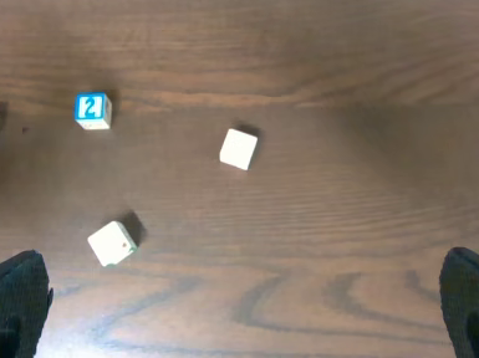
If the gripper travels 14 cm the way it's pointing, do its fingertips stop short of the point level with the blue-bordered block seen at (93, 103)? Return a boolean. True
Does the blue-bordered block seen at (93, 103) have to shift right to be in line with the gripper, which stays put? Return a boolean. True
